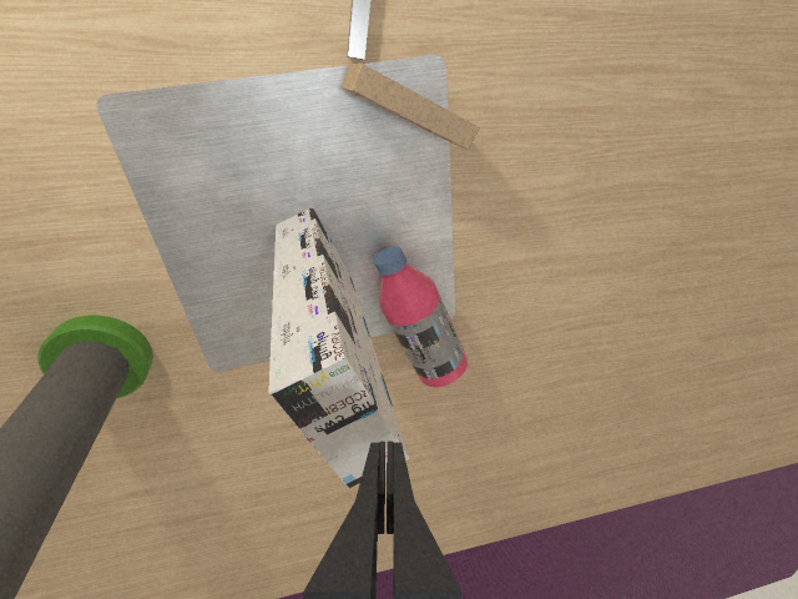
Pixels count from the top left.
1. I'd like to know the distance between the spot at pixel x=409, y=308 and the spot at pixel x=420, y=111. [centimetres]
About 17.5 centimetres.
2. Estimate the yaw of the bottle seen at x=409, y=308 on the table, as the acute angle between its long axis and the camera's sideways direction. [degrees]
About 67 deg.
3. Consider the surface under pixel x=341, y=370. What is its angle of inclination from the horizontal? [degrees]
About 1 deg.
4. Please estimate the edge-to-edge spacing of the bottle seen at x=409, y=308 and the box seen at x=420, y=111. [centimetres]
About 10.5 centimetres.
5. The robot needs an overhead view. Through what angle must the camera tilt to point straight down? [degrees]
About 32 deg.
